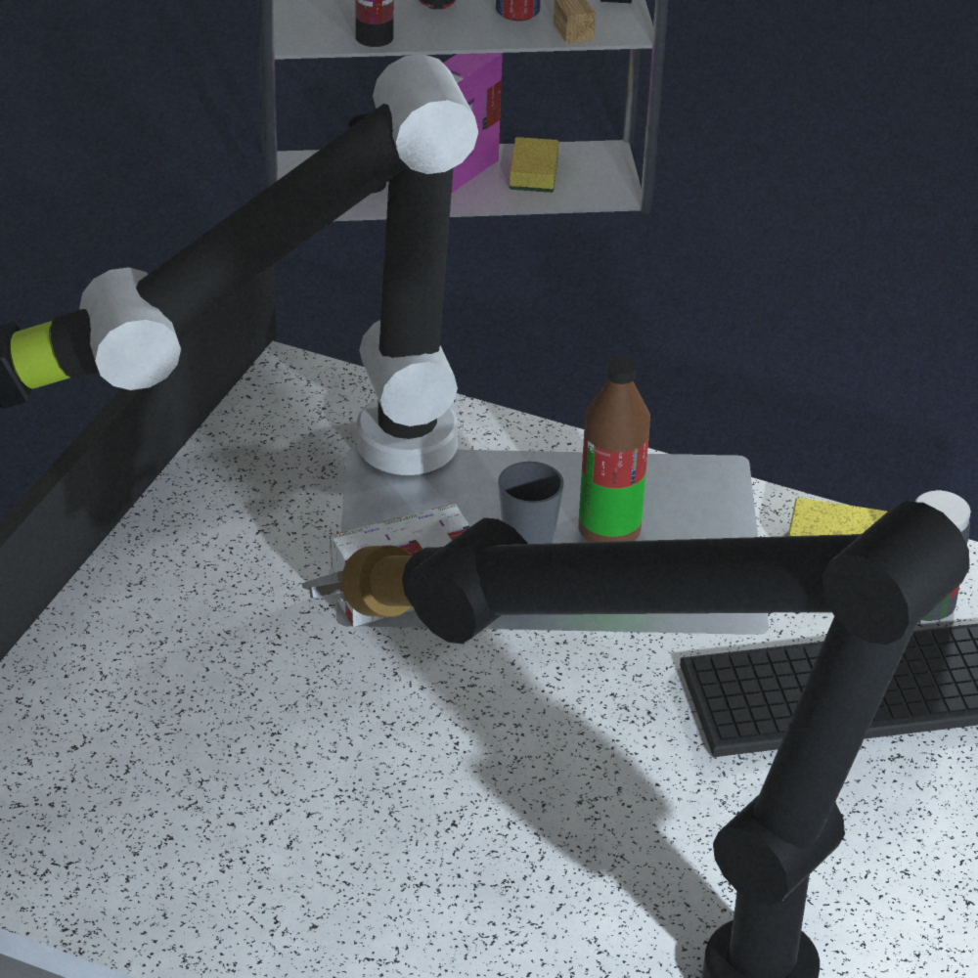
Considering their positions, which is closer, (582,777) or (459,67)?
(582,777)

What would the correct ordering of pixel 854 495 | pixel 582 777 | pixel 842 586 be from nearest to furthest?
pixel 842 586
pixel 582 777
pixel 854 495

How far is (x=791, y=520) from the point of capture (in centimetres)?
278.6

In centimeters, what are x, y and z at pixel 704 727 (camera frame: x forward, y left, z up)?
(259.2, -20.7, -22.9)

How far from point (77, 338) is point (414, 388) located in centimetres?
37.9

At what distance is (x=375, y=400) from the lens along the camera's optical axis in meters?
2.931

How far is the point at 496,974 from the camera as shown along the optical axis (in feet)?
7.740

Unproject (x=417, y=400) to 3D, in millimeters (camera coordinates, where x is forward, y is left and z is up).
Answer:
(2833, 75, 93)

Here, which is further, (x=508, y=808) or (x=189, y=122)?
(x=189, y=122)

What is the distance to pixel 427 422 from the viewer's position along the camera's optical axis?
9.371ft

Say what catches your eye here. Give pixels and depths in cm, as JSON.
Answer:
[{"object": "keyboard", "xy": [776, 677], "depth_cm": 264.1}, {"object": "bottle", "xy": [614, 458], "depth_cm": 273.0}]

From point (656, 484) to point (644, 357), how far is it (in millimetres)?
1246

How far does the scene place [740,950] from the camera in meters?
2.305

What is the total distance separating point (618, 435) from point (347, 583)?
427 millimetres

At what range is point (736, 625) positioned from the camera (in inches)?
107.01

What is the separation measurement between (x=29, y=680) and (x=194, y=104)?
2.189 m

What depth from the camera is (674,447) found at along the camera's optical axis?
394.8 centimetres

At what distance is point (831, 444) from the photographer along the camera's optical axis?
396.3cm
